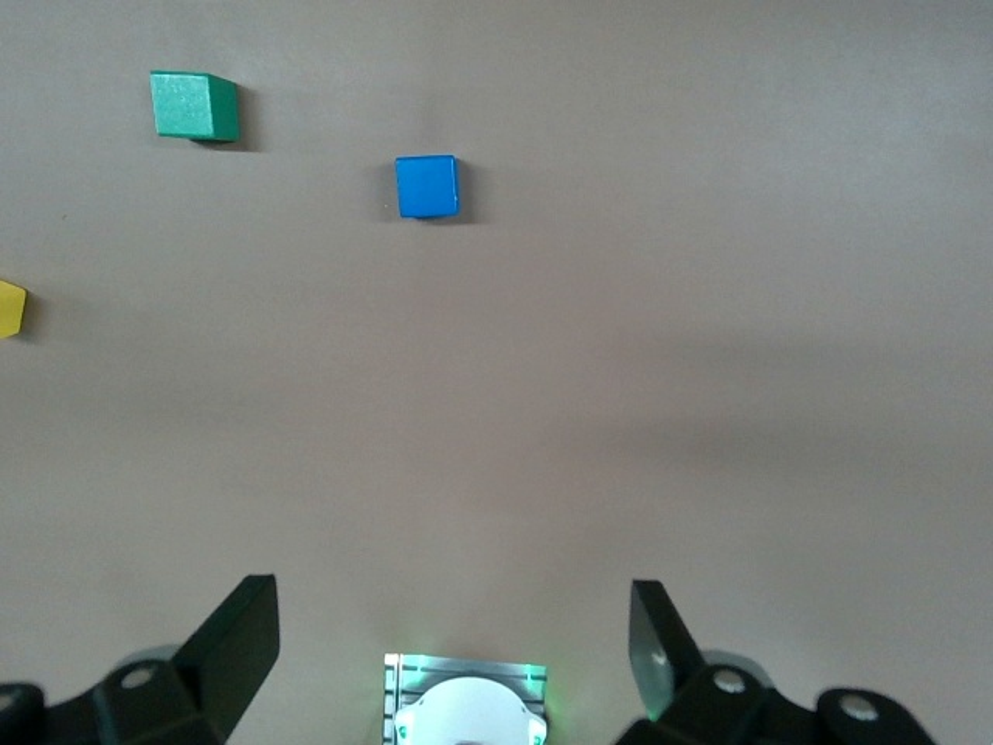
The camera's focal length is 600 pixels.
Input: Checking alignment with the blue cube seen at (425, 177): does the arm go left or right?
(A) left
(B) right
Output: A
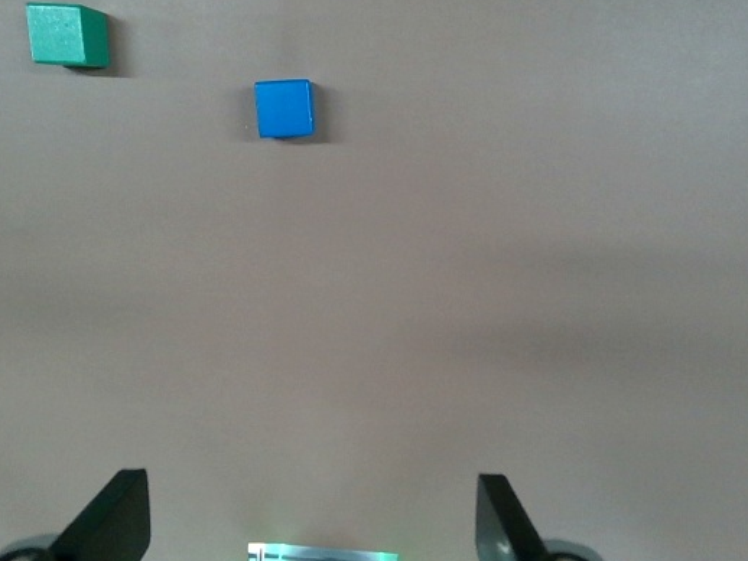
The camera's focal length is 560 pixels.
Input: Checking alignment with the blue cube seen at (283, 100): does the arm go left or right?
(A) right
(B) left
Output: B
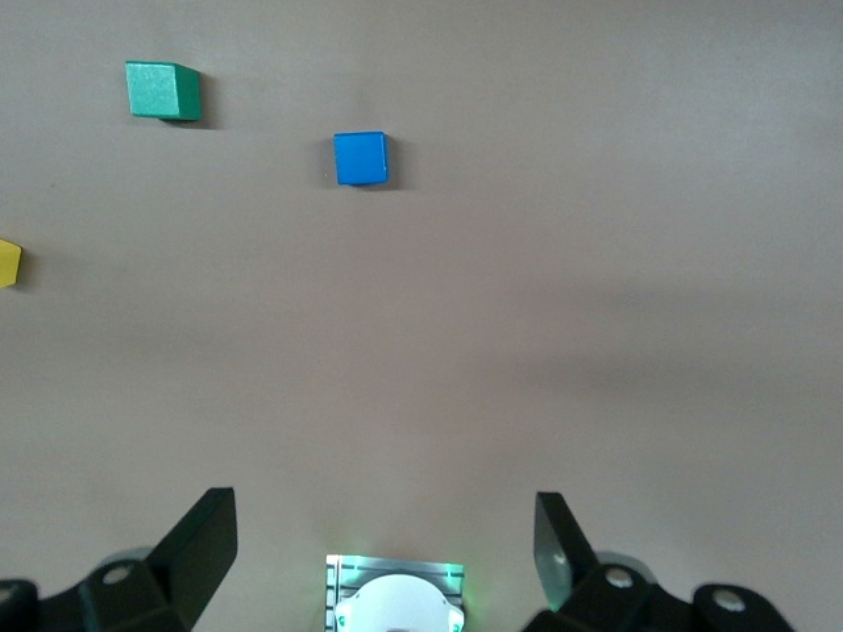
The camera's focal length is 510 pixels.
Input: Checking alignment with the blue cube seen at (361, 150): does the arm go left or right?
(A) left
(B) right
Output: A
